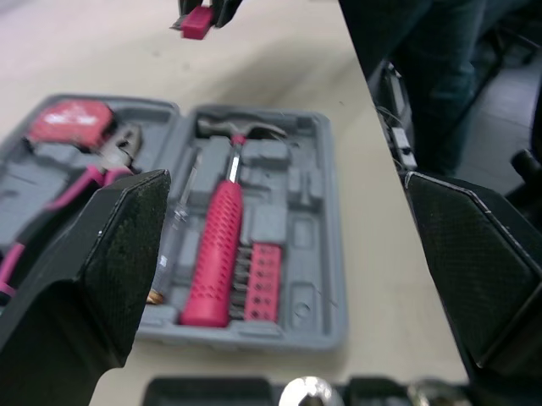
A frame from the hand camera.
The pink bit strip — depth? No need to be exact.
0.18 meters

